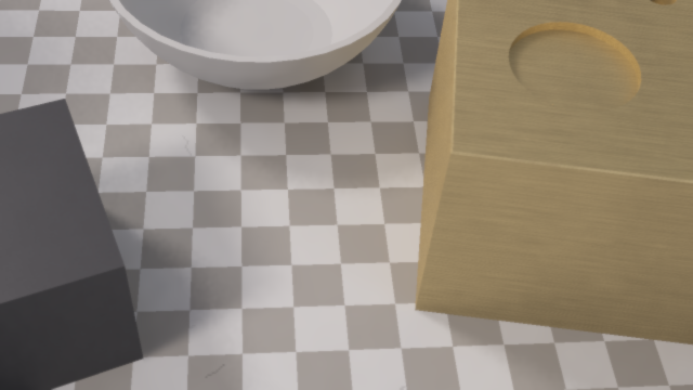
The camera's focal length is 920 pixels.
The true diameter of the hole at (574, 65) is 4.0 cm.
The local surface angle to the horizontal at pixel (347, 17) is 40°.
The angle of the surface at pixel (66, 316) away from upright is 0°.
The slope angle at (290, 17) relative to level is 0°.
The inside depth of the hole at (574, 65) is 0.3 cm.
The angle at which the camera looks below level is 50°.
